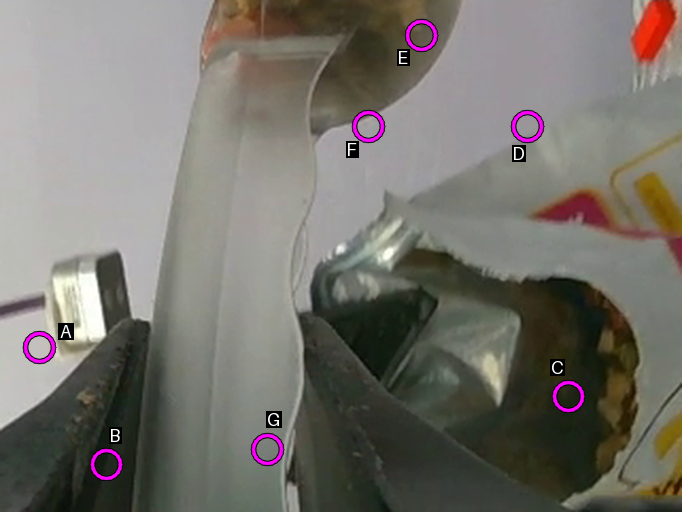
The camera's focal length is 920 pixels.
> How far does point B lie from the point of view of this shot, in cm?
9 cm
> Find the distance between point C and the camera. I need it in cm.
43 cm
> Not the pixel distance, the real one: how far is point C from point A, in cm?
58 cm
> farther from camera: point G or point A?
point A
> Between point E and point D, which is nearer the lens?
point E
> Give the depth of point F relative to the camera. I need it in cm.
88 cm
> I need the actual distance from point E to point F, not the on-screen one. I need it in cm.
72 cm
